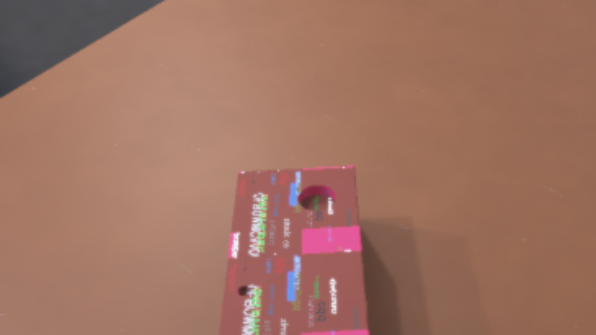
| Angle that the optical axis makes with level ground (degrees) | 39 |
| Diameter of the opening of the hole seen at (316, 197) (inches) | 0.8 |
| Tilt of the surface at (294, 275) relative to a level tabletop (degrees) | 0 |
